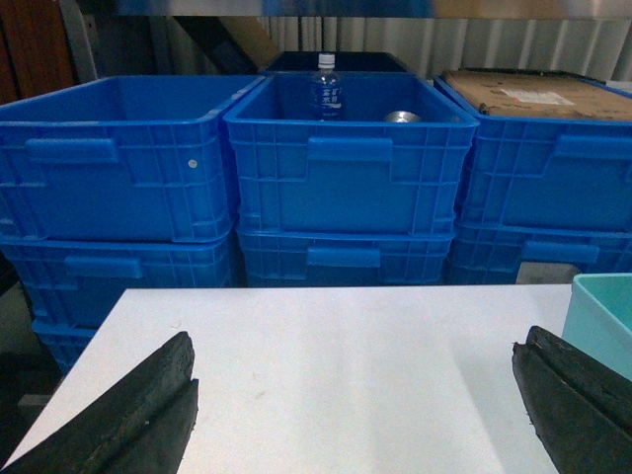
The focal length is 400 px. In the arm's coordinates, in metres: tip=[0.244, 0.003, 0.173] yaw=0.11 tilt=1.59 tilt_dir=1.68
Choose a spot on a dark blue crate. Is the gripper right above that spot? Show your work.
Dark blue crate: at (360, 173)
Going straight down, the gripper lands: below the image
Error right in the image ~ 0.040 m
Error up in the image ~ 0.417 m
Image right, in the arm's axes = (cos(yaw), sin(yaw)) = (cos(0.11), sin(0.11)) = (0.994, 0.110)
Image up, in the arm's axes = (-sin(yaw), cos(yaw)) = (-0.110, 0.994)
Move = error right * image right + error up * image up = 0.040 * (0.994, 0.110) + 0.417 * (-0.110, 0.994) = (-0.006, 0.419) m
Goal = tip + move = (0.244, 0.003) + (-0.006, 0.419) = (0.238, 0.422) m
Distance to move = sqrt((-0.006)**2 + 0.419**2) = 0.419 m
Lined up (within 0.02 m)? 0.419 >= 0.02, so no
